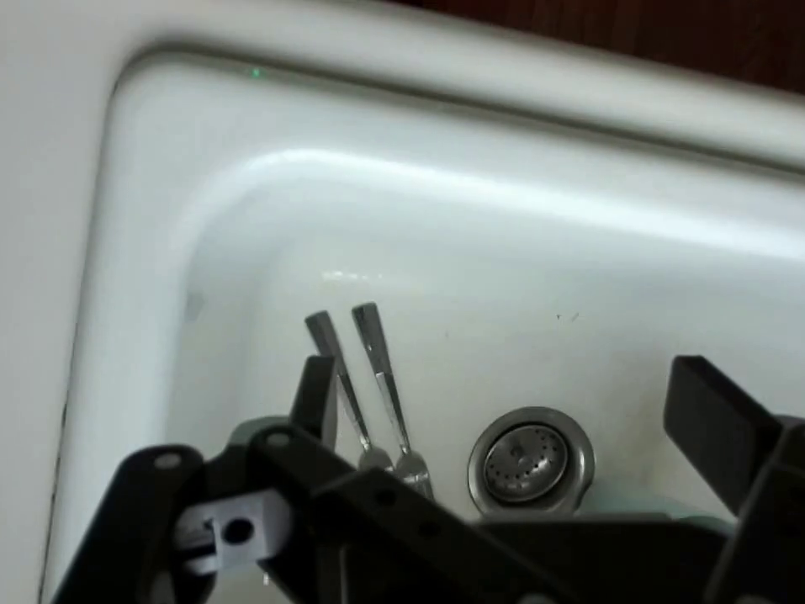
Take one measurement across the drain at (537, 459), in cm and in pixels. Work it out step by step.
True size ≈ 11.0 cm
Edges: (469, 460), (593, 459)
Apparent size = √((593 − 469)² + (460 − 459)²) = 124 px
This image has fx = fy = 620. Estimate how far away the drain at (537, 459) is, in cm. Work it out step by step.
Depth = focal length × true size / apparent size = 620 × 11.0 / 124 = 55.0 cm
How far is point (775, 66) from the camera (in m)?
1.35
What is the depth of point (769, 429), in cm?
12.5
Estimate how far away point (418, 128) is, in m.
0.29
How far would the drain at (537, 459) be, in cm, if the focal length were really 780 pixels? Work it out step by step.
Depth = focal length × true size / apparent size = 780 × 11.0 / 124 = 69.2 cm
